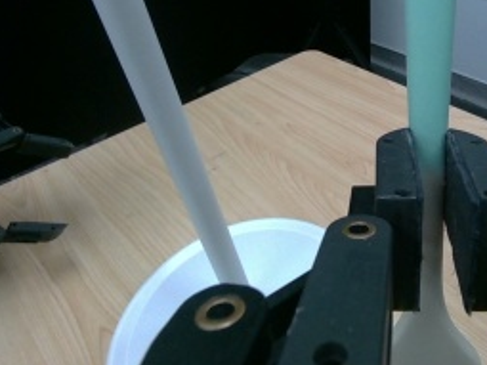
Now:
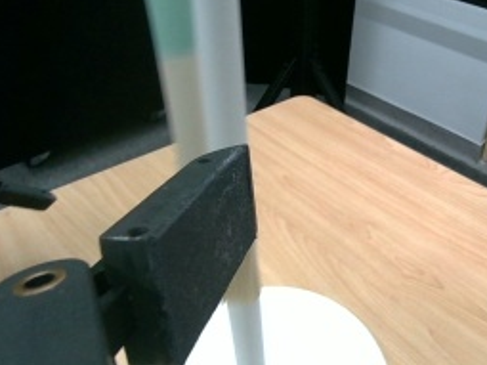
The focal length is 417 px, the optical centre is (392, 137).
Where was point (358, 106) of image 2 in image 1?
[384, 65]
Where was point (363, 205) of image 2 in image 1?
[362, 144]
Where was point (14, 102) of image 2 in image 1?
[69, 88]
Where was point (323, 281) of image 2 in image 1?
[318, 213]
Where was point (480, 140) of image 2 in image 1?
out of view
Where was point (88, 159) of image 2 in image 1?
hidden
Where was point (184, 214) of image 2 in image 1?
on the gripper
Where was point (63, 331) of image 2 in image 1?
on the gripper
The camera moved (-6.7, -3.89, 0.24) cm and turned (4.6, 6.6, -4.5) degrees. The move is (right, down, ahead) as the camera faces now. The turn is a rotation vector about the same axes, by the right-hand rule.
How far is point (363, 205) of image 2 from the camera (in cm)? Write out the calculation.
Same point in image 1: (362, 144)
Lens distortion: small
Corrected for the turn = (362, 144) rotated by (-4.6, -6.6, 4.5) degrees = (311, 174)
Parallax in x = 311 - 363 = -52 px
Pixels from centre = 311 - 392 = -81 px
Depth = (focal length × move right - pixels from centre × move ahead) / parallax = (417 × (-6.7) - (-81) × 0.24) / (-52) = (-2793.9 - (-19.44)) / (-52) = -2774.46 / (-52) = 53.4 cm
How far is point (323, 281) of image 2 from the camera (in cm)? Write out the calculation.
Same point in image 1: (318, 213)
Lens distortion: small
Corrected for the turn = (318, 213) rotated by (-4.6, -6.6, 4.5) degrees = (258, 243)
Parallax in x = 258 - 323 = -65 px
Pixels from centre = 258 - 392 = -134 px
Depth = (focal length × move right - pixels from centre × move ahead) / parallax = (417 × (-6.7) - (-134) × 0.24) / (-65) = (-2793.9 - (-32.16)) / (-65) = -2761.74 / (-65) = 42.5 cm
